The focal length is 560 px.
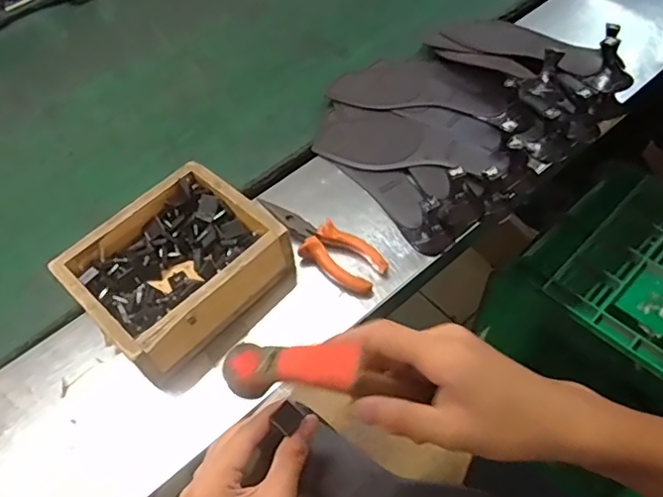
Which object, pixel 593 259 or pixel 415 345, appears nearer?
pixel 415 345

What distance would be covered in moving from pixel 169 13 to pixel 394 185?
51.4 centimetres

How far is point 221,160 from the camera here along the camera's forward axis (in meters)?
0.706

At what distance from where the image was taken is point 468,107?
0.680 m

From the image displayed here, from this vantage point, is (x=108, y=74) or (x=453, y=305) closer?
(x=108, y=74)

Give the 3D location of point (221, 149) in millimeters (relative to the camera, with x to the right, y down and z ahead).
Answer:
(-140, -126, 714)

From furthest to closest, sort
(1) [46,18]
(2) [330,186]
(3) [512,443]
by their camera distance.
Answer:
(1) [46,18] > (2) [330,186] > (3) [512,443]

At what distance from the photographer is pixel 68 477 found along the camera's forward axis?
473mm

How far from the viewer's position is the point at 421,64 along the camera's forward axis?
0.735 metres

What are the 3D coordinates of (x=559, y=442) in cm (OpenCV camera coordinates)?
(12.8, 10.9, 31.6)

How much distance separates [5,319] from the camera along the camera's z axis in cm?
62.4

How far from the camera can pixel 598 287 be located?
80.5cm

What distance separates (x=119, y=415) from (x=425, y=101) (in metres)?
0.490

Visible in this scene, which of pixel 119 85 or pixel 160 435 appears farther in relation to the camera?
pixel 119 85

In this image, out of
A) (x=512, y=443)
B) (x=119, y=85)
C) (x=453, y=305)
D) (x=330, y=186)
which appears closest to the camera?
(x=512, y=443)

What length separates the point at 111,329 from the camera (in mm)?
485

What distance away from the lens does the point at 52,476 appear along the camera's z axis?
474 millimetres

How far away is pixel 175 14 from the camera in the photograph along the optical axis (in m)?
0.888

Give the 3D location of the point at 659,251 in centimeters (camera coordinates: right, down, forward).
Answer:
(49.5, 0.5, 84.8)

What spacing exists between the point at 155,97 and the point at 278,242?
358mm

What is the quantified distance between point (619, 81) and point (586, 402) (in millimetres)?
421

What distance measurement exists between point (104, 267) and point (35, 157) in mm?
261

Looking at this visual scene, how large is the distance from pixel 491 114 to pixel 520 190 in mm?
121
